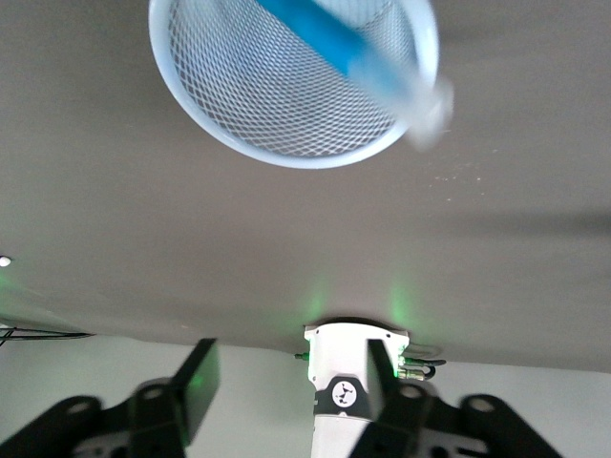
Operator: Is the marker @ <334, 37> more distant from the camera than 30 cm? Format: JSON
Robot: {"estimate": false}
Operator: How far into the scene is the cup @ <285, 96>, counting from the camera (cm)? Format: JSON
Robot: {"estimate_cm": 17}
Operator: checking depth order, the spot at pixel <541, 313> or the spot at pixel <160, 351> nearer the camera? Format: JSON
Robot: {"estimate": "spot at pixel <541, 313>"}
